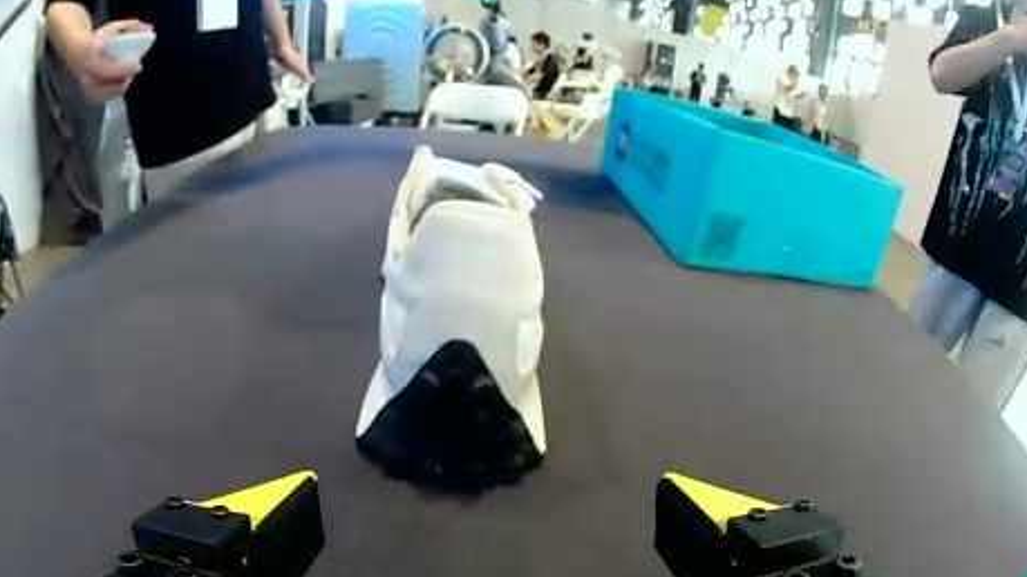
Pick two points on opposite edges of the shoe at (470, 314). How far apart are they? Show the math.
Actual span ≈ 16.3 cm
Opposite edges: (443, 488), (495, 163)
Apparent span = √((495 − 443)² + (488 − 163)²) = 329 px
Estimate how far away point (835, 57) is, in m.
4.728
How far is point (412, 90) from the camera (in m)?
2.934
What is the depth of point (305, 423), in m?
0.227
